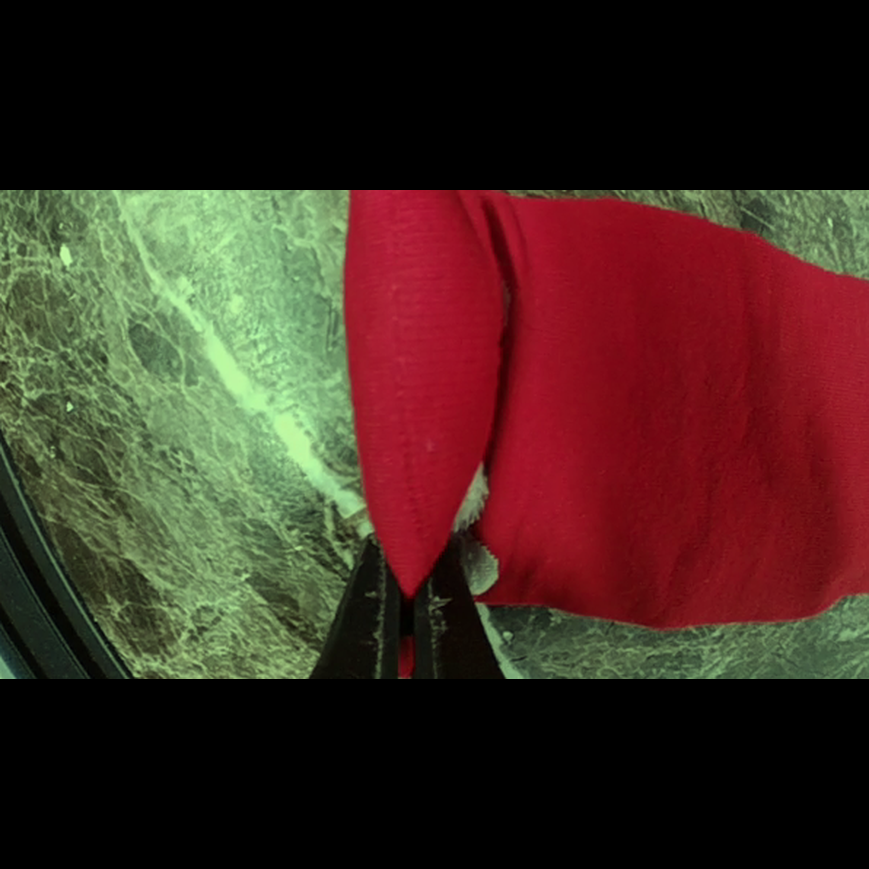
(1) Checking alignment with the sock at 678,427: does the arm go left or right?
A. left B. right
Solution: B
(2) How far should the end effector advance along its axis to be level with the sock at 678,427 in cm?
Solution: 1.3 centimeters.
